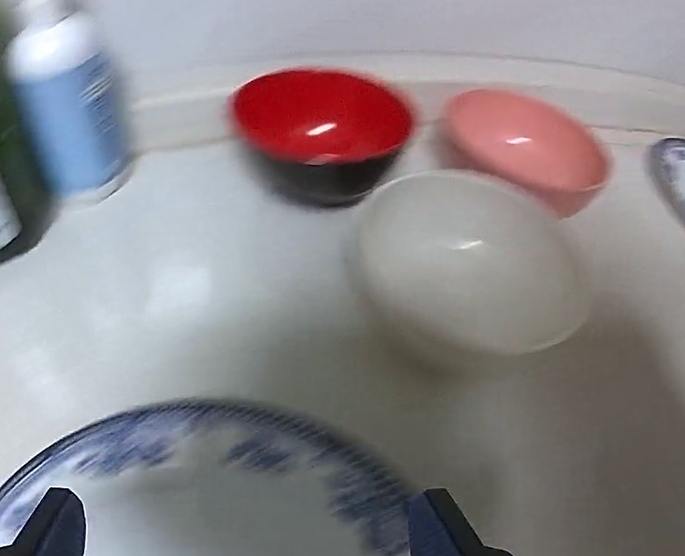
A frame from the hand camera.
### How far into the scene is the point at <299, 362>, counting from the camera?
Around 272 millimetres.

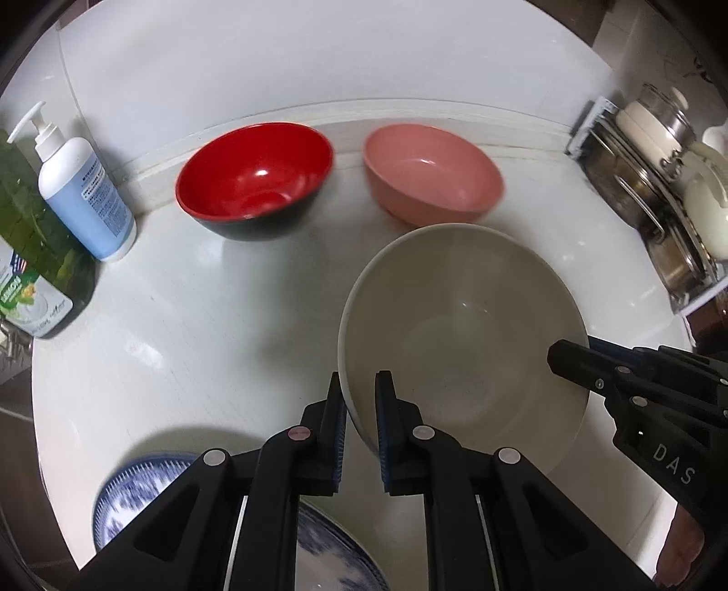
### How far into the scene is the counter seen at <181, 328>, counting from the camera?
Around 176 millimetres.

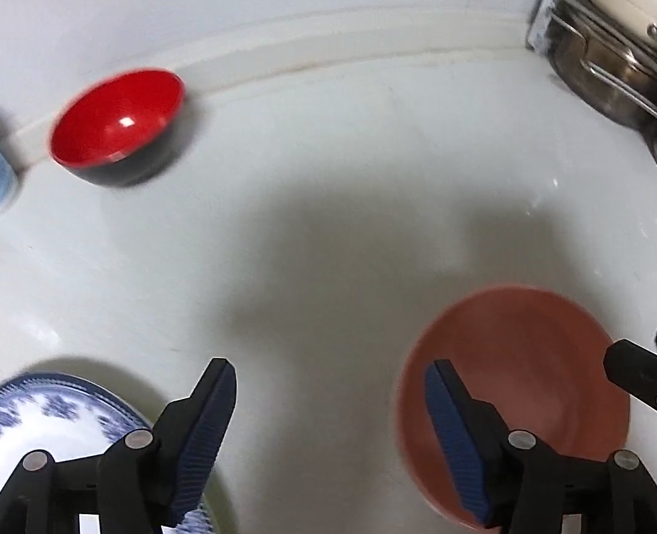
### How far into the scene is the blue-patterned white plate seen at <44, 443>, counting from the camera?
Around 175 millimetres.

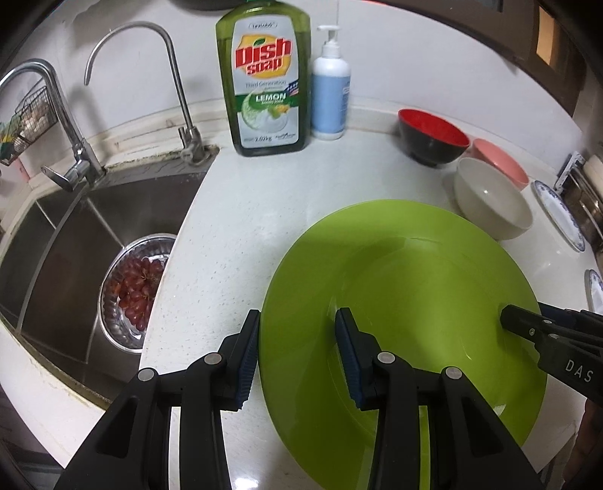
### How far into the scene is the blue pump bottle seen at <329, 98>, counting from the camera?
Around 261 millimetres.

